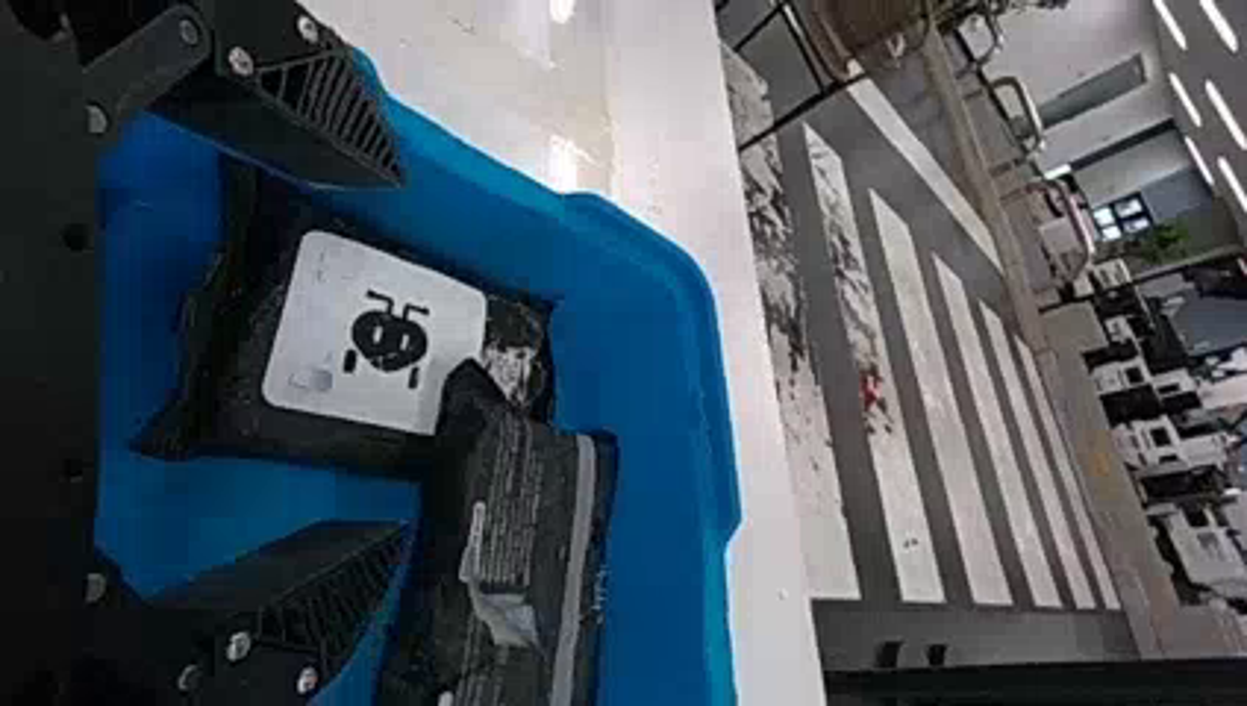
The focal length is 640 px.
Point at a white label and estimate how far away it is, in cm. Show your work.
Location: (383, 322)
Opposite edges: (284, 314), (460, 363)
Apparent span = √((460 − 284)² + (363 − 314)²) = 183 px
Physical span ≈ 5.8 cm
Distance from the camera = focal length × physical span / apparent span = 640 × 5.8 / 183 = 20.3 cm
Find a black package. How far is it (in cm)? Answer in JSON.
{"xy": [486, 566], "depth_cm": 20.3}
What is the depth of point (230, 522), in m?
0.186
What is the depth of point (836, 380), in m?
2.353
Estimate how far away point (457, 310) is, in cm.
23.2
